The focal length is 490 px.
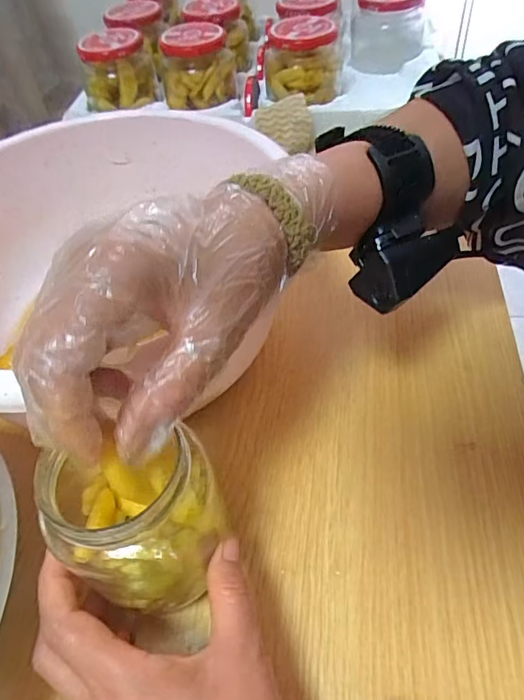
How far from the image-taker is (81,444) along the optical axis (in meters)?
0.178

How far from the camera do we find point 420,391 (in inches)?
14.60

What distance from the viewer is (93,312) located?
0.552 feet

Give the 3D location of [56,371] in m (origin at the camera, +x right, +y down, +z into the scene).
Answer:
(-0.070, 0.007, 0.164)

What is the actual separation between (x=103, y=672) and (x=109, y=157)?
15.96 inches

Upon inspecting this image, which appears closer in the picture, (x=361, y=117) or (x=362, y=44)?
(x=361, y=117)

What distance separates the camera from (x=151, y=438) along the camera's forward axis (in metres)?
0.195

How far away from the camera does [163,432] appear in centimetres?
19.4

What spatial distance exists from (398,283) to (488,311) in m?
0.192

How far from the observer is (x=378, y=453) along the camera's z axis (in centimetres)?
33.8

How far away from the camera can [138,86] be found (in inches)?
21.63

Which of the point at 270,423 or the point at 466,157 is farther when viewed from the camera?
the point at 270,423

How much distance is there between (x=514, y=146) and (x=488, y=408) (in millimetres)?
181

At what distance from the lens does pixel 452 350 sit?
1.281ft

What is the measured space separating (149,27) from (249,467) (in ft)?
1.686

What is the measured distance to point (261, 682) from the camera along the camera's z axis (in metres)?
0.210

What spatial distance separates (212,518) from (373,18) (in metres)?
0.577

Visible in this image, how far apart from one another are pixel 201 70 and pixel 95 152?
0.158m

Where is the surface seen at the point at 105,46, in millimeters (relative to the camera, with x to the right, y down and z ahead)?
(-164, -317, 510)

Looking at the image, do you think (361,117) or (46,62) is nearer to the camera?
(361,117)

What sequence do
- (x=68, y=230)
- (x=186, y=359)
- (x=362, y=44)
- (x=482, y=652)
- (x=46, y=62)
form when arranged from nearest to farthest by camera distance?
(x=186, y=359)
(x=482, y=652)
(x=68, y=230)
(x=362, y=44)
(x=46, y=62)

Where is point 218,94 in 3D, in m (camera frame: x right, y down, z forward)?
(-0.048, -0.281, 0.536)

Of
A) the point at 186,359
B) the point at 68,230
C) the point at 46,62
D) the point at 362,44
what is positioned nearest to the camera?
the point at 186,359
